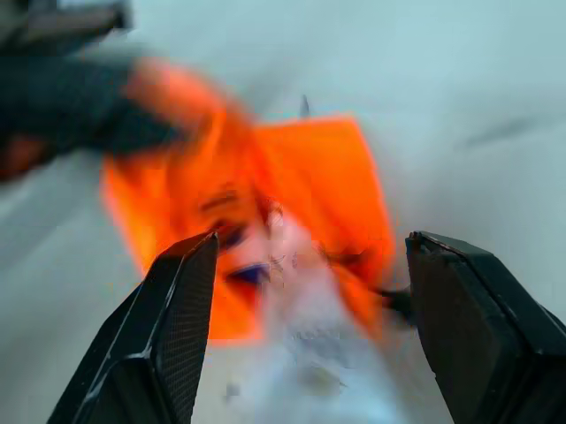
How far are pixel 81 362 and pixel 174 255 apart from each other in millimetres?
27

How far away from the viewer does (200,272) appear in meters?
0.086

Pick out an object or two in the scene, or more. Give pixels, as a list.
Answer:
- slim white tube (302, 336)

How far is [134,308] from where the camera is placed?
66 millimetres

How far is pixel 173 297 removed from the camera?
0.067 m

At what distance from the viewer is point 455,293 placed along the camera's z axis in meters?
0.072

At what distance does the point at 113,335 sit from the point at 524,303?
0.076m

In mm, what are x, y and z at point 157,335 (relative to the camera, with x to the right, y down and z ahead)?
(-21, 21, 60)

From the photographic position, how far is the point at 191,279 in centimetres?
7.8

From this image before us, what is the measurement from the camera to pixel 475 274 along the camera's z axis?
0.070 metres

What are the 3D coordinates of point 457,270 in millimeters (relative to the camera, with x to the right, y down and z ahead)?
(38, 12, 72)

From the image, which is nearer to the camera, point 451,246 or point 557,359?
point 557,359

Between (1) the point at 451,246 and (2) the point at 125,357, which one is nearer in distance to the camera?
(2) the point at 125,357

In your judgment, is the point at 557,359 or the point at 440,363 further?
the point at 440,363

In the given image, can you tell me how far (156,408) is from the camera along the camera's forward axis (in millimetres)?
62

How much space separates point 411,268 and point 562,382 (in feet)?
0.151

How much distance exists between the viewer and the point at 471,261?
73mm

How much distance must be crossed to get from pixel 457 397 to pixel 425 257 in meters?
0.032
